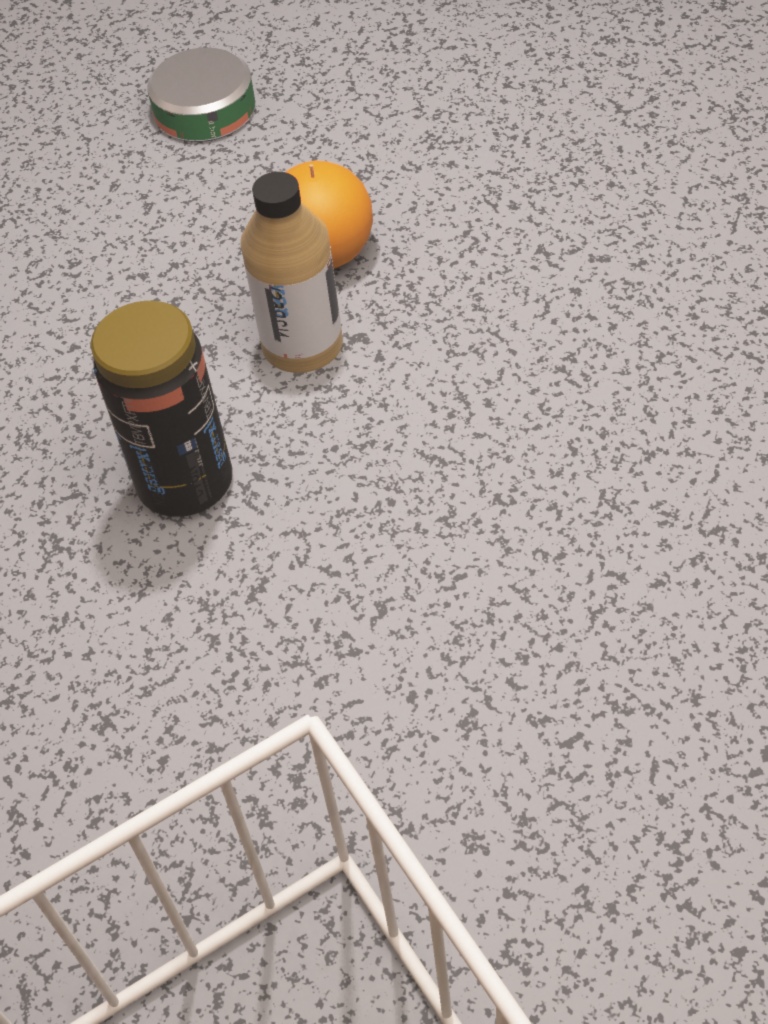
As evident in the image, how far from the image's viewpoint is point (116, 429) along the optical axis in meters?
0.879

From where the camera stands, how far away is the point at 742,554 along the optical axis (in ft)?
2.912

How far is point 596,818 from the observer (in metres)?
0.791

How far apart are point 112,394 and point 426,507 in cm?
21.7

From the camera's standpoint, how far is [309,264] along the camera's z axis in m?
0.929

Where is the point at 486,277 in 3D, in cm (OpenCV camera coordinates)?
(7.5, -17.2, 104.8)

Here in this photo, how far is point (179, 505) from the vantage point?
3.018 feet

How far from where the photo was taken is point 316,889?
779mm

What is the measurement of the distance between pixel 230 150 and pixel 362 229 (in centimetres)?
19.0

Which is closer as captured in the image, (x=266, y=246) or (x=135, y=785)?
(x=135, y=785)

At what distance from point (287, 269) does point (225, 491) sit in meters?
0.150

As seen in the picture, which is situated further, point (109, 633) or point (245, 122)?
point (245, 122)

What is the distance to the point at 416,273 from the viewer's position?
105.6cm

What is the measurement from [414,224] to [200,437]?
301mm

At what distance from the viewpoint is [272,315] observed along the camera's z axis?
963mm

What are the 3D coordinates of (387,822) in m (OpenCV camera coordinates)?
(0.002, 0.135, 0.618)

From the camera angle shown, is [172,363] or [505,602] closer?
[172,363]
